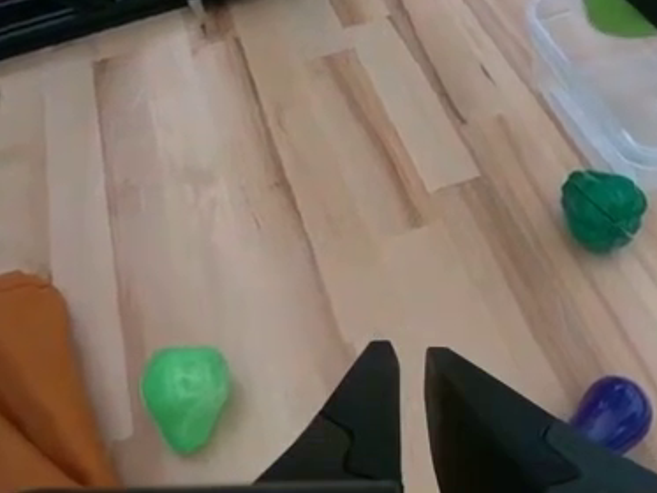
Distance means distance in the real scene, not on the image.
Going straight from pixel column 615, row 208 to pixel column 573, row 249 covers 4.3 cm.
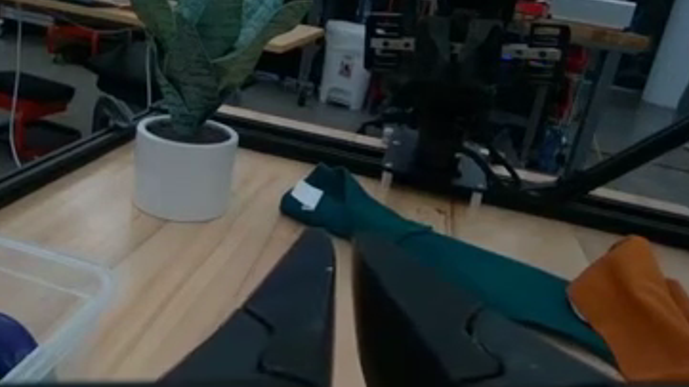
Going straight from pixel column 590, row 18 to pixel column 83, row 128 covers 244.7 cm.
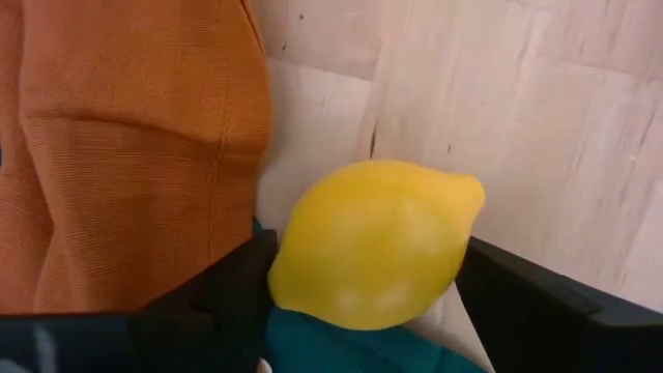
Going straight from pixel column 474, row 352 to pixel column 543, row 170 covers 6.6 cm.
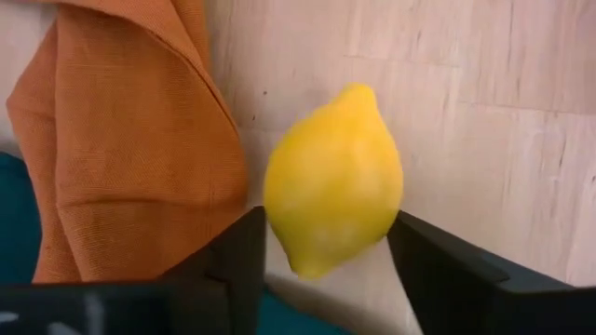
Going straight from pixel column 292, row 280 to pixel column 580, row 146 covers 11.8 cm.
